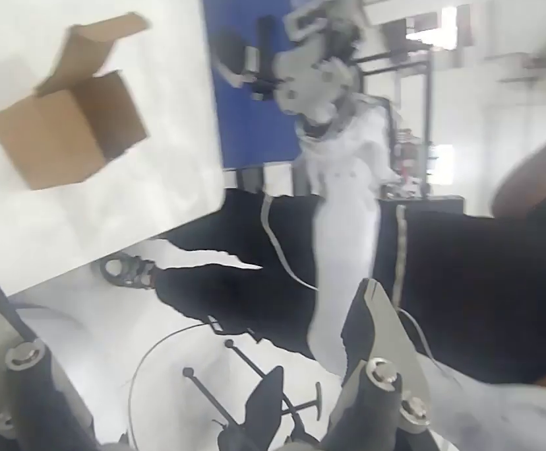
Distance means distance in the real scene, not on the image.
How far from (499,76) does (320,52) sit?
7337 millimetres

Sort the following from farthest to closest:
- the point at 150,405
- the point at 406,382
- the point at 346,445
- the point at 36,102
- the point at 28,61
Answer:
1. the point at 150,405
2. the point at 28,61
3. the point at 36,102
4. the point at 406,382
5. the point at 346,445

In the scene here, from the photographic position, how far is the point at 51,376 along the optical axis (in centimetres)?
6.1

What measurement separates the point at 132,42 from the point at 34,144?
0.269 m

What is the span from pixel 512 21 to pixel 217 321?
24.048 feet

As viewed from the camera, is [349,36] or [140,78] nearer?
[349,36]

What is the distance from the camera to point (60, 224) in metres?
0.336

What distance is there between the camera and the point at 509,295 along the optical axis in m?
0.522

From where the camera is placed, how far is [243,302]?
2.901ft

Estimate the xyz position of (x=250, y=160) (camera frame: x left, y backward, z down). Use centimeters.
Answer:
(5.0, -72.2, -14.1)

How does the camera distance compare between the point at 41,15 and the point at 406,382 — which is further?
the point at 41,15

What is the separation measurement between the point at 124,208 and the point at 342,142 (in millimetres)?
302

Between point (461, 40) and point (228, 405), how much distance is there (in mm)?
7046

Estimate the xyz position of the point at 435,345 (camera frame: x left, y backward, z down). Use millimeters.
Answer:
(-274, -564, 202)

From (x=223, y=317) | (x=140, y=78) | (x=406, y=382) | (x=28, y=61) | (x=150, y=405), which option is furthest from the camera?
(x=150, y=405)

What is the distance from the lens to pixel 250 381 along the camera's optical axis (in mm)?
2274

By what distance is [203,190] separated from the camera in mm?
625

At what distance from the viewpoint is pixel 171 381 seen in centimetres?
149.3

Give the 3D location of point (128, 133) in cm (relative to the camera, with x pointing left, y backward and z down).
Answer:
(15.1, -32.3, -9.9)

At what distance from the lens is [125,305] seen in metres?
1.218

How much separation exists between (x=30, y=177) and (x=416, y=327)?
620 millimetres

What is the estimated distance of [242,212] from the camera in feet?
3.024
